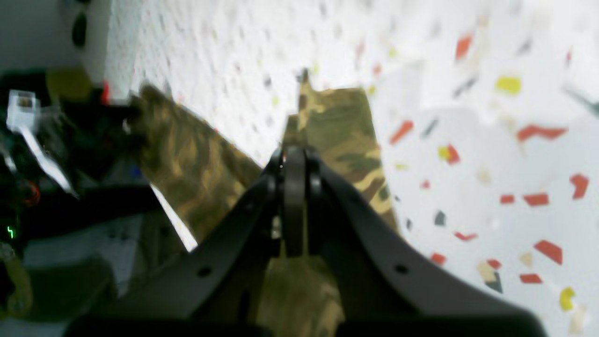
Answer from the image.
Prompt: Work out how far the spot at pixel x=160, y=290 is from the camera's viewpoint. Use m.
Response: Somewhere near 0.052 m.

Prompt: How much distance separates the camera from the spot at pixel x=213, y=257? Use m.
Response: Estimated at 0.062 m.

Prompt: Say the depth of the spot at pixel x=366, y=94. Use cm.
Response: About 19.5 cm.

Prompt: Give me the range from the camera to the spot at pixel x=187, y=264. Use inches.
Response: It's about 2.4 in away.

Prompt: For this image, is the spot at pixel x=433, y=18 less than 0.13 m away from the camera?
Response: no

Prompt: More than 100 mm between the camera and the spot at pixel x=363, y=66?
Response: yes

